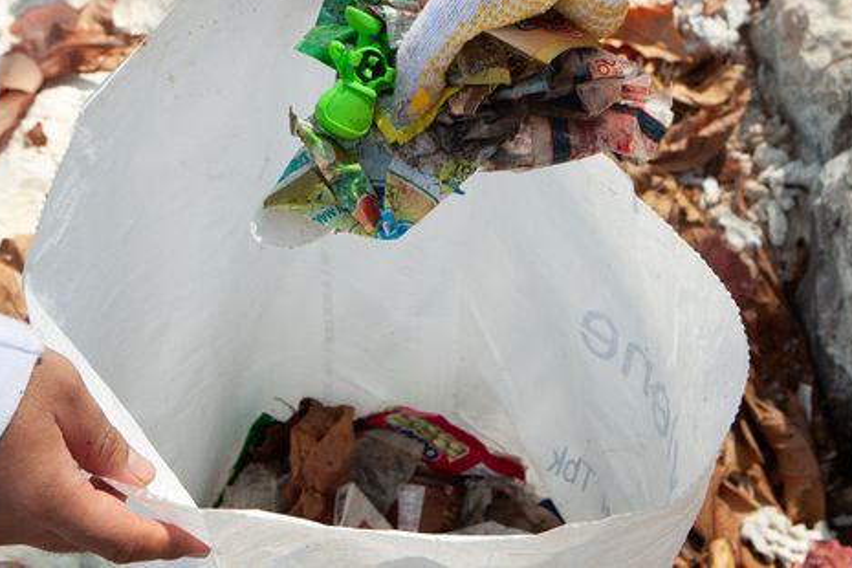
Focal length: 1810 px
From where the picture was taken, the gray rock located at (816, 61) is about 5.4ft away.
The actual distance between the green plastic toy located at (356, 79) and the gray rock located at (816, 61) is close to 2.2ft.
